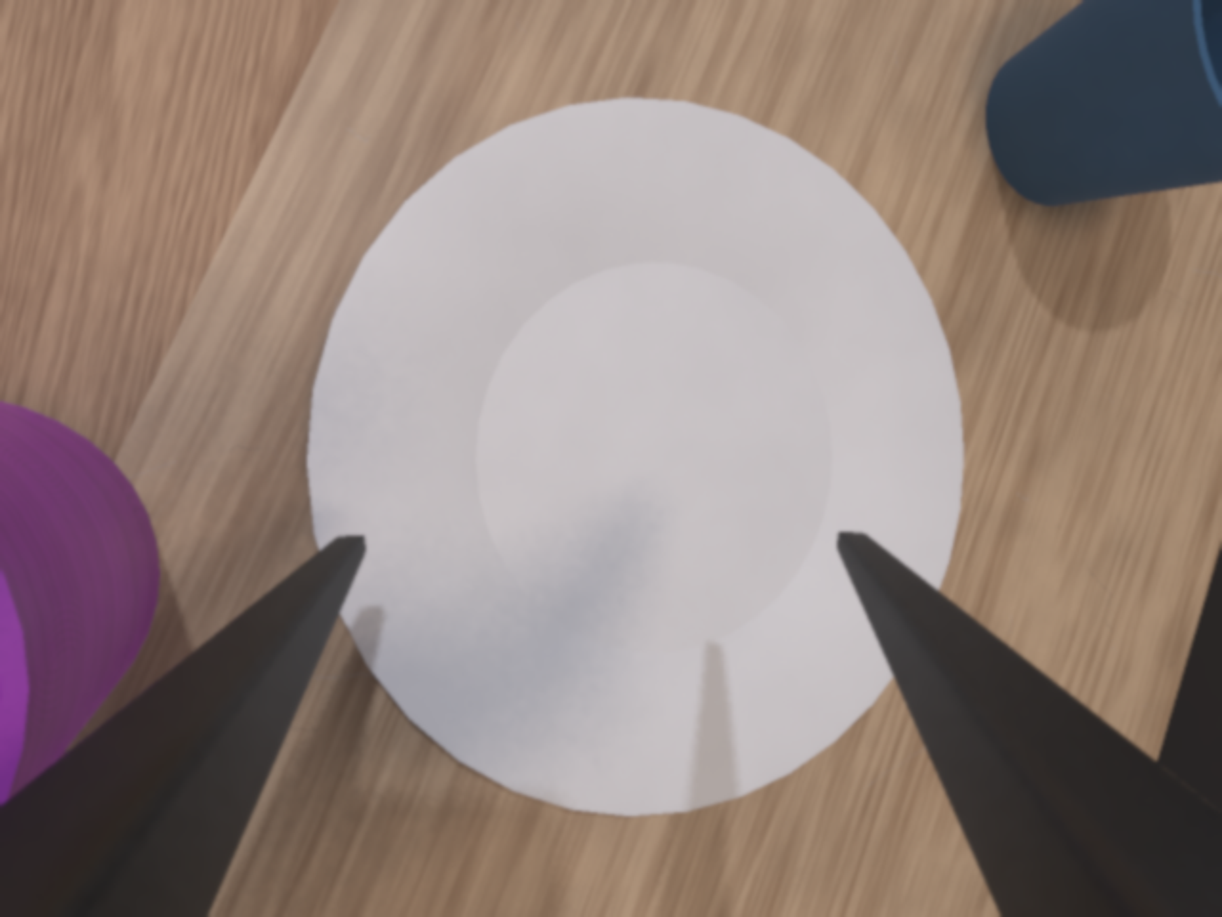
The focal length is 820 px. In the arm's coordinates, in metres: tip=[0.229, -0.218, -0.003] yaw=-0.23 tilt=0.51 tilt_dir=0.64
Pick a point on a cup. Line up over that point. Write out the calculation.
Cup: pixel (1112, 104)
Going straight down, the gripper lands at: (508, 513)
Gap right in the picture ≈ 0.184 m
Gap up in the picture ≈ 0.128 m
Picture right, in the arm's axes = (cos(yaw), sin(yaw)) = (cos(-0.23), sin(-0.23)) = (0.974, -0.228)
Picture up, in the arm's axes = (-sin(yaw), cos(yaw)) = (0.228, 0.974)
Move = gap right * picture right + gap up * picture up = 0.184 * (0.974, -0.228) + 0.128 * (0.228, 0.974) = (0.208, 0.083) m
New position = tip + move = (0.229, -0.218) + (0.208, 0.083) = (0.437, -0.135) m
Length of the move = sqrt(0.208^2 + 0.083^2) = 0.224 m
Lined up before moving (within 0.02 m)? 0.224 >= 0.02, so no
